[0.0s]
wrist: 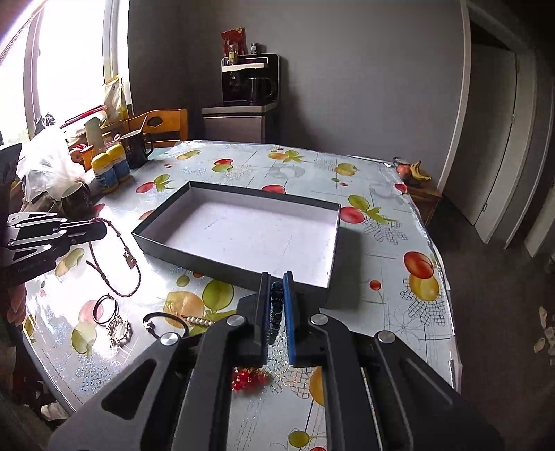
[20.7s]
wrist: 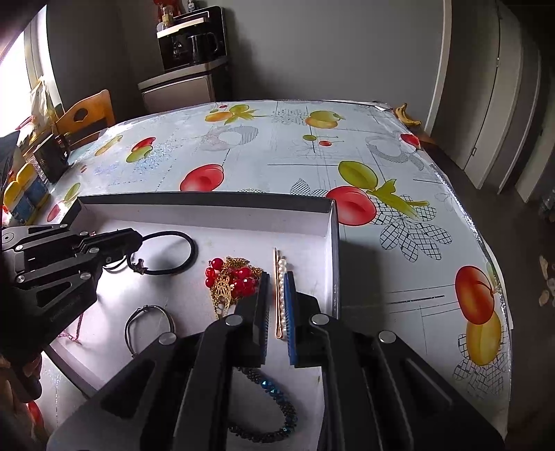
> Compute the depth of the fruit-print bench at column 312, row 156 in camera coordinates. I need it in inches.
Roughly 10.0 inches.
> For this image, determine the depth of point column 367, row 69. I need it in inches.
About 34.8 inches from the camera.
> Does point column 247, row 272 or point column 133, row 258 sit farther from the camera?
Point column 133, row 258 is more distant.
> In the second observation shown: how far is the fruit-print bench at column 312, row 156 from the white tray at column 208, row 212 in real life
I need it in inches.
I get 6.0 inches.
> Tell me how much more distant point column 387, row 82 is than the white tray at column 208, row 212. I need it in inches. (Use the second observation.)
29.4 inches behind.
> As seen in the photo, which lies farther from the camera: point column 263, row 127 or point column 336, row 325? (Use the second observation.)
I'd go with point column 263, row 127.
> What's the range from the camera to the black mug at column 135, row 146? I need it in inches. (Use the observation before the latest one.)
It's 21.8 inches away.
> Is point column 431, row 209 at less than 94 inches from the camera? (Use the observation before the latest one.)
Yes.
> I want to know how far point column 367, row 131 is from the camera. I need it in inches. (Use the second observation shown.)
About 11.9 inches.
